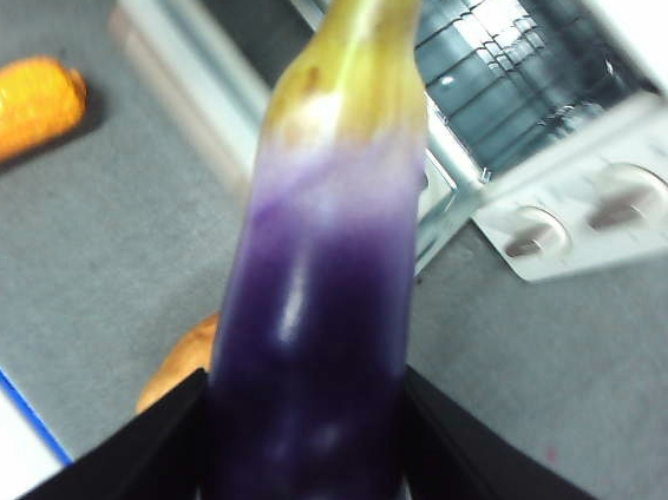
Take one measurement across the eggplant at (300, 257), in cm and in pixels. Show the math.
Real span ≈ 3.3 cm
Opposite edges: (237, 254), (413, 263)
Span in the image = √((413 - 237)² + (263 - 254)²) = 176 px
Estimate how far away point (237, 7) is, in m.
0.41
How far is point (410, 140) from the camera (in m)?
0.10
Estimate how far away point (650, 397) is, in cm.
42.4
